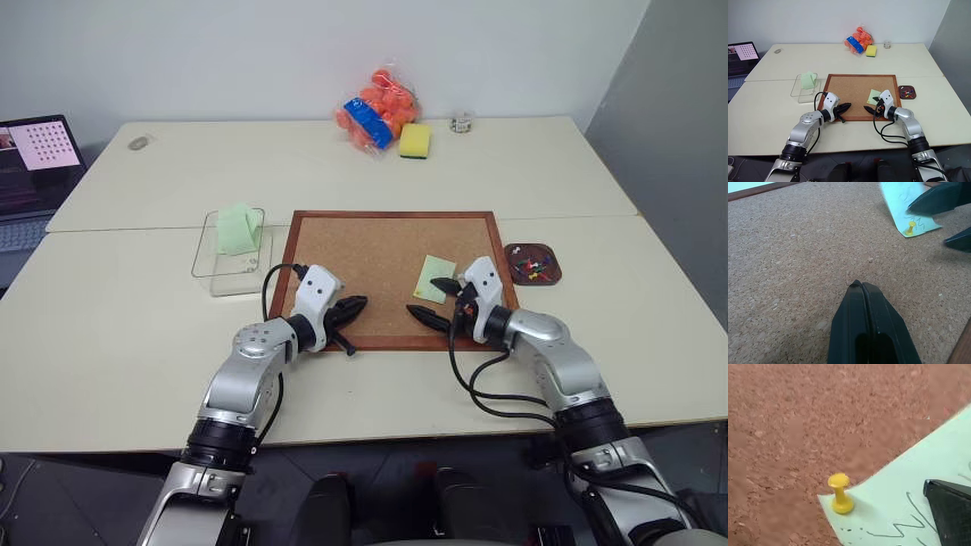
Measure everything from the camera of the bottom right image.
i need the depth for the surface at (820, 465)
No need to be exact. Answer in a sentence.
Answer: The estimated depth of the surface at (820, 465) from the camera is 5 inches.
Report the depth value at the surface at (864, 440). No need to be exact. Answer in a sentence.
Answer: Along the camera's viewing axis, the surface at (864, 440) is 6 inches out.
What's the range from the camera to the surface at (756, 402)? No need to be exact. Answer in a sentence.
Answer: Relative to the camera, the surface at (756, 402) sits at a depth of 7 inches.
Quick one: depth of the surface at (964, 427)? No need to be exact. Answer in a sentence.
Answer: The surface at (964, 427) sits 6 inches from the camera.
